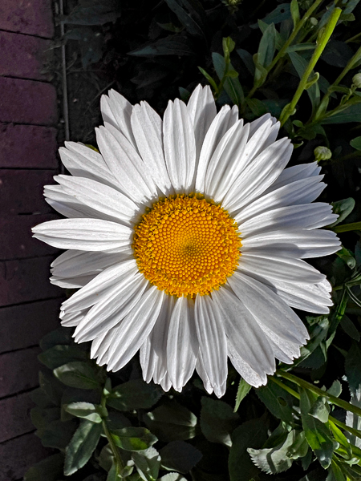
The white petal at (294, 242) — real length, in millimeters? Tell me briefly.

27 mm or so.

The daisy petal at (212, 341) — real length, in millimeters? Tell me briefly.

29 mm or so.

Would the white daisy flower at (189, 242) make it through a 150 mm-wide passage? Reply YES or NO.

YES

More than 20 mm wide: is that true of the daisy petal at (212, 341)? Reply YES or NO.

NO

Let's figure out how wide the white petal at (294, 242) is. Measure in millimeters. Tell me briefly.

Maybe 7 mm.

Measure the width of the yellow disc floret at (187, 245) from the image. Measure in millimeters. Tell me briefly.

Close to 30 mm.

